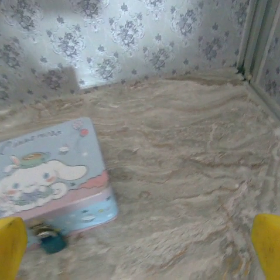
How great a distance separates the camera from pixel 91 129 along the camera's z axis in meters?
0.30

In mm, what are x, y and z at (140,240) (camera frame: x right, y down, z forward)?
(0, 120, 272)

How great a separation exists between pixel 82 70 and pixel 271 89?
398 mm

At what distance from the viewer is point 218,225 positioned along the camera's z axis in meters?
0.28

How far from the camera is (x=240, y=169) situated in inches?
12.70

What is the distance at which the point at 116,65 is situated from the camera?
1.584 feet

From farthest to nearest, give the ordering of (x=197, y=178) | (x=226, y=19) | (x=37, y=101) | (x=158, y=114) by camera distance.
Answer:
1. (x=37, y=101)
2. (x=226, y=19)
3. (x=158, y=114)
4. (x=197, y=178)

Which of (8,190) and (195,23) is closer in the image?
(8,190)

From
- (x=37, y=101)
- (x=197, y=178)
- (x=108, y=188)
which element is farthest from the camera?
(x=37, y=101)

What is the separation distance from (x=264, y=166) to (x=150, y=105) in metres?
0.22

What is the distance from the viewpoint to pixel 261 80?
505 millimetres

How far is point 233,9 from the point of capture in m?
0.44

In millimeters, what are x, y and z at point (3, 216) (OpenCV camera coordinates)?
(-140, 78, 230)

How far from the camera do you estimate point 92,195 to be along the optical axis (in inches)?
9.32

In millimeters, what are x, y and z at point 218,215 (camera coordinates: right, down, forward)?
(97, 93, 282)

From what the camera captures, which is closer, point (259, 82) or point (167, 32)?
point (167, 32)

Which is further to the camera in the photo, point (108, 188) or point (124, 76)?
point (124, 76)

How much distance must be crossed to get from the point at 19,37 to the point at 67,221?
0.35 m

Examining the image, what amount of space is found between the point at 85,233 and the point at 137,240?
66mm

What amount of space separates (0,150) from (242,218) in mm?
318

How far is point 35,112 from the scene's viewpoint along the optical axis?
0.47m

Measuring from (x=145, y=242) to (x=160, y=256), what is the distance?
0.076ft

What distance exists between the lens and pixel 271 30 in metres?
0.44
